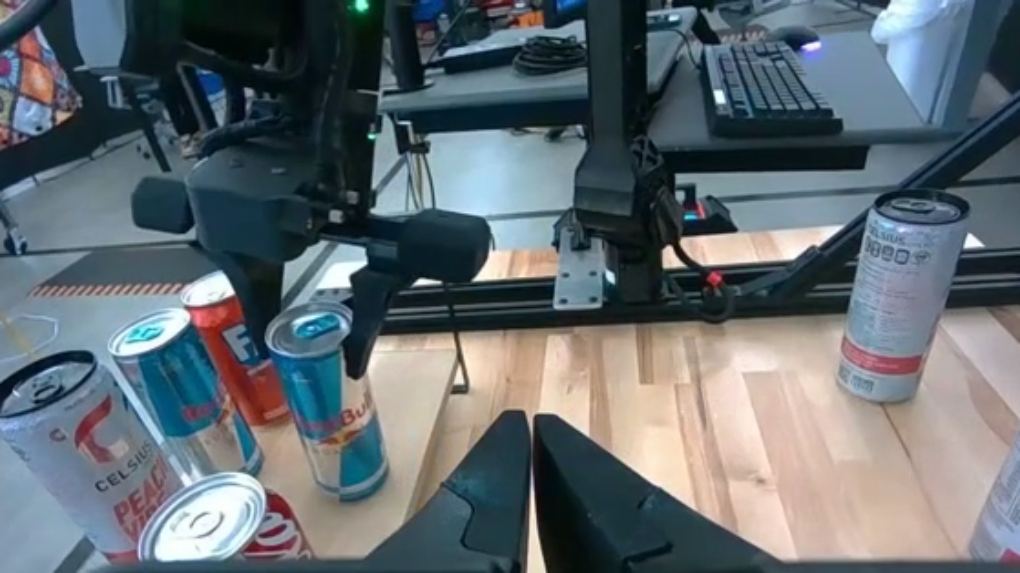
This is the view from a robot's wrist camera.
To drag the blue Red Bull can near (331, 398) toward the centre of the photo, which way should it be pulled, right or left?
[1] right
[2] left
1
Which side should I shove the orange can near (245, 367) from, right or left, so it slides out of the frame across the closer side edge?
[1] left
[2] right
2
